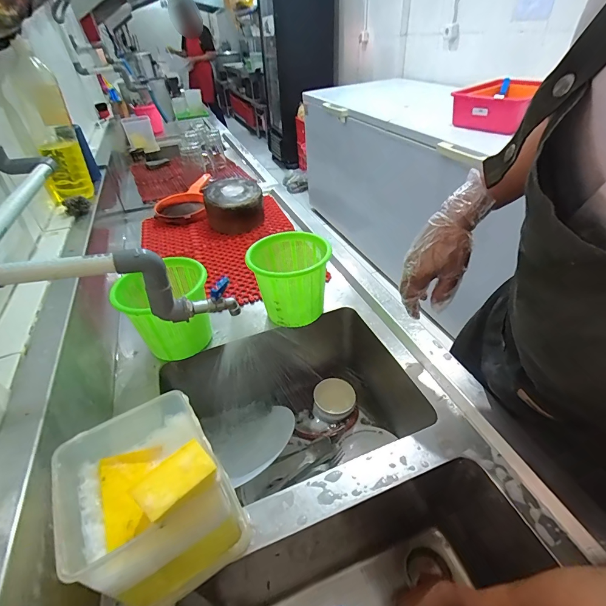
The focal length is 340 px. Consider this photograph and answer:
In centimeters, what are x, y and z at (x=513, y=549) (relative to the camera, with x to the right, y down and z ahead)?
(41.8, 48.9, 67.5)

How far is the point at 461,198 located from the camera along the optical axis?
43.9 centimetres

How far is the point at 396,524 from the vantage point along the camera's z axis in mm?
664

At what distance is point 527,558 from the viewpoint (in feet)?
2.10

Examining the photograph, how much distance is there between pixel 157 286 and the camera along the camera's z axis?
1.321ft

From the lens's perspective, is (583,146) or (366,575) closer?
(583,146)

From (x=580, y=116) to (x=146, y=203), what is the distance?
1316mm

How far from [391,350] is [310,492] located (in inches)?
11.73

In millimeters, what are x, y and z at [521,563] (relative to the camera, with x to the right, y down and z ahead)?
(423, 504, 657)

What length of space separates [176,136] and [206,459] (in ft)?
8.12

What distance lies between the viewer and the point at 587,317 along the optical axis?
0.743ft

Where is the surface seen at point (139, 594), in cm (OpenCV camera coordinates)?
(-16.8, 30.0, 35.0)

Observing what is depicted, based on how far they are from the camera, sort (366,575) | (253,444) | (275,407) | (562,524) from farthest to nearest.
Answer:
(275,407)
(253,444)
(366,575)
(562,524)

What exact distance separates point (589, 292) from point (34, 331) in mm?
630

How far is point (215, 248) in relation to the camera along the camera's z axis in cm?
100.3

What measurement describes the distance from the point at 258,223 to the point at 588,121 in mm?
953

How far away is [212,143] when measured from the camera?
160.2 cm

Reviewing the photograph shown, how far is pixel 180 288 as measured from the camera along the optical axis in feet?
2.39

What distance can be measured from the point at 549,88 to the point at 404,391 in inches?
27.03

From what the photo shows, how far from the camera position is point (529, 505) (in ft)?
1.36

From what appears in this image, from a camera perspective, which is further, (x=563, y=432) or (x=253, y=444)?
(x=253, y=444)

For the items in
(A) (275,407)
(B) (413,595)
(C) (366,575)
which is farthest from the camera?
(A) (275,407)

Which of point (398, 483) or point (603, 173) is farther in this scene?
point (398, 483)
